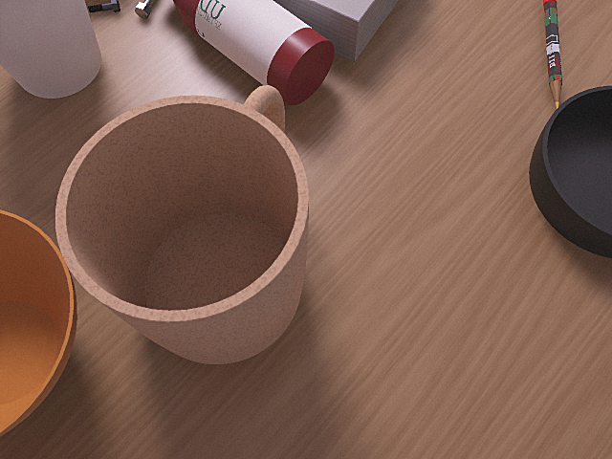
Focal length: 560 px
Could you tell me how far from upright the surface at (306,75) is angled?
0 degrees

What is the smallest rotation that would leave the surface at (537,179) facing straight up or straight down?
85 degrees

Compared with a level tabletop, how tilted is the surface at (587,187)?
0 degrees

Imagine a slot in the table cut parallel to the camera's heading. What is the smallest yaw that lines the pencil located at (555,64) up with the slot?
8 degrees

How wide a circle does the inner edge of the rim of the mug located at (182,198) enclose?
91mm

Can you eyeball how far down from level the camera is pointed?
66 degrees

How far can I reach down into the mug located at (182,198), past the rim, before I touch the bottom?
100mm

